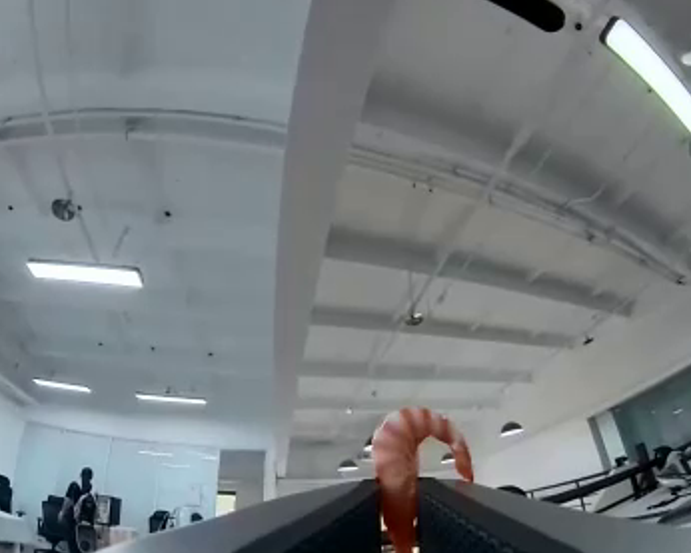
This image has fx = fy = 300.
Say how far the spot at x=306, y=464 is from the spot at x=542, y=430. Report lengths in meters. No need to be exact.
Best guess: 5.84 meters.
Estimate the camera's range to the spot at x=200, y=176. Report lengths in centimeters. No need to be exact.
Estimated at 271 centimeters.
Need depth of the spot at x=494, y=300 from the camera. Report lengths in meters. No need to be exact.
4.19 meters.
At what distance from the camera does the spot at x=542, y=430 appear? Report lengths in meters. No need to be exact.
Around 5.41 meters.
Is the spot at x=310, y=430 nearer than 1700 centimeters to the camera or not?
Yes
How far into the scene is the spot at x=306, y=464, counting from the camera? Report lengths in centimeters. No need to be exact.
657 centimeters or so.
